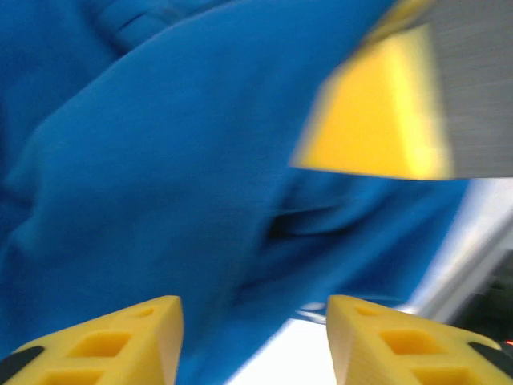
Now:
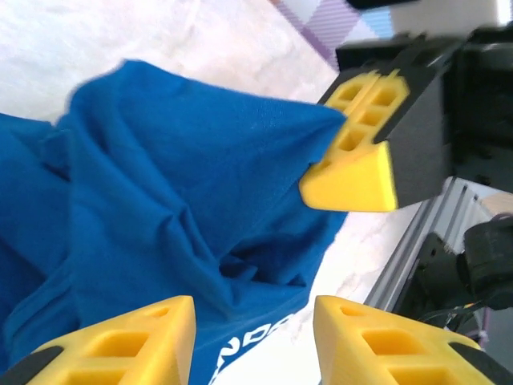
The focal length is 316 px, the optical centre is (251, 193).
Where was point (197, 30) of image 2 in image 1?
out of view
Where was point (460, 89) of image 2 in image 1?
out of view
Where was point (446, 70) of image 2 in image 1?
out of view
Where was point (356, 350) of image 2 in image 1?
on the gripper
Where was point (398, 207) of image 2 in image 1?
moved
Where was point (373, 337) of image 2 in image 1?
on the gripper
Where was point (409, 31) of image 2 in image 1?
out of view
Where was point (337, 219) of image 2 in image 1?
moved
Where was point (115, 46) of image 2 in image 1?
out of view
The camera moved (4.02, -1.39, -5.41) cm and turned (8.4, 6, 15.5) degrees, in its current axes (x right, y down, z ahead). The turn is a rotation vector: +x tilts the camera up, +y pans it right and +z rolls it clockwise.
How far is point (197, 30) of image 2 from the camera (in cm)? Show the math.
Match in image 1: out of view, so can't triangulate
Depth ≈ 49.0 cm
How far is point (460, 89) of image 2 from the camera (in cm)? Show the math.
Match in image 1: out of view, so can't triangulate
Depth ≈ 13.2 cm
